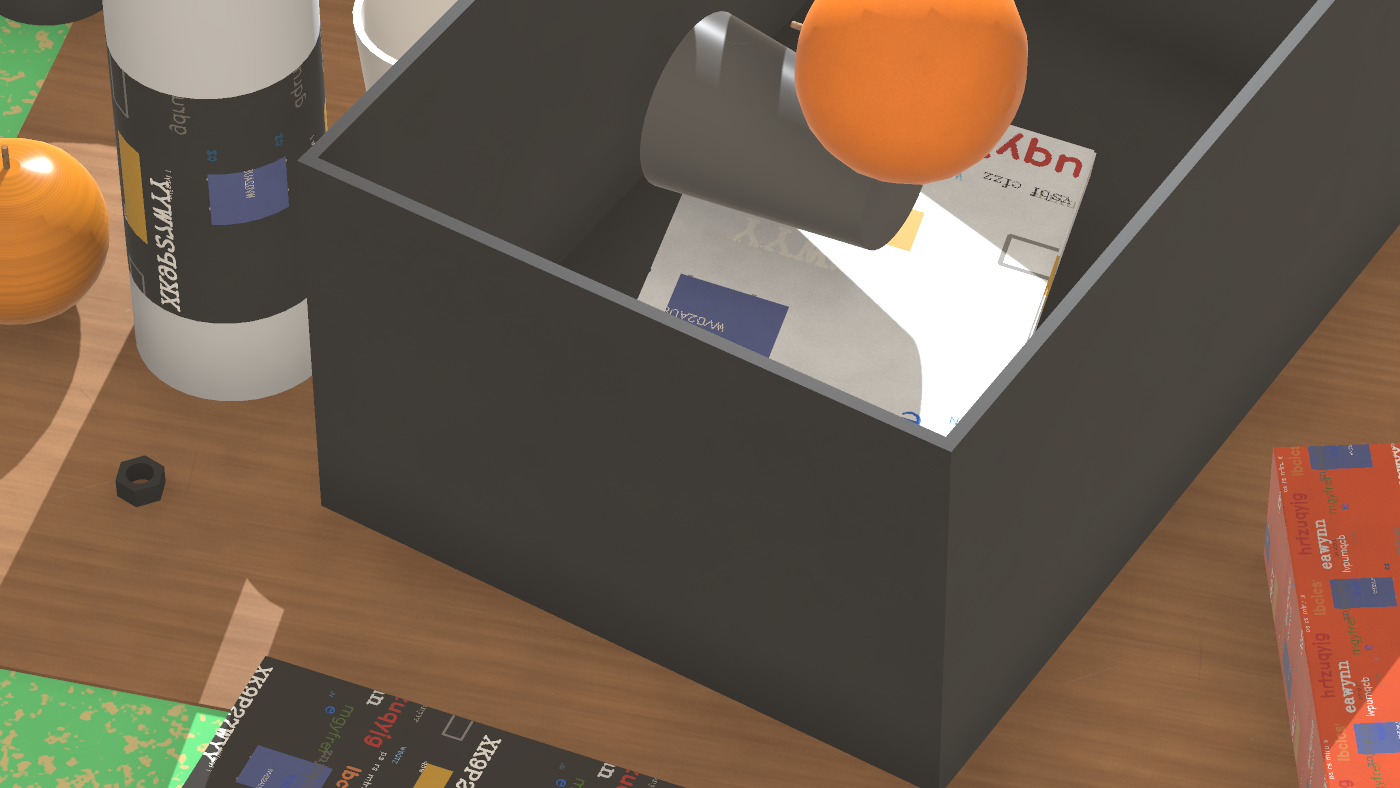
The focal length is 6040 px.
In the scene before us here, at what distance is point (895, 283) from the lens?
2193 millimetres

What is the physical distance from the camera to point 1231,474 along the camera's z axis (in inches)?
86.29

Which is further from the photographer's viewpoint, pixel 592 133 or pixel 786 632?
pixel 592 133

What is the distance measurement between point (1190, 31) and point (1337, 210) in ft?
0.49

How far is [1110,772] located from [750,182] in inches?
9.89

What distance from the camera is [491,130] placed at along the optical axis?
2.17 m

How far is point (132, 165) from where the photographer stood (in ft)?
7.08

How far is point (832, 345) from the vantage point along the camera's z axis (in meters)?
2.17

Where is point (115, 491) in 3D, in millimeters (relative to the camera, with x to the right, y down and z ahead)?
(-212, 35, 2188)

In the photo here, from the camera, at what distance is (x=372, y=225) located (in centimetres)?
206.1

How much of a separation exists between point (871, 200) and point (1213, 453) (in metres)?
0.16

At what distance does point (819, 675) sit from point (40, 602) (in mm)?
286

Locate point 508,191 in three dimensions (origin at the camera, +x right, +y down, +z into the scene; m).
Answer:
(-0.070, -0.074, 2.204)

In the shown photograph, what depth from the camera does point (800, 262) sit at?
219.4 centimetres

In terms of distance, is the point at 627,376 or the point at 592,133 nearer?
the point at 627,376

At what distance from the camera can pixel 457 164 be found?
215.9 centimetres
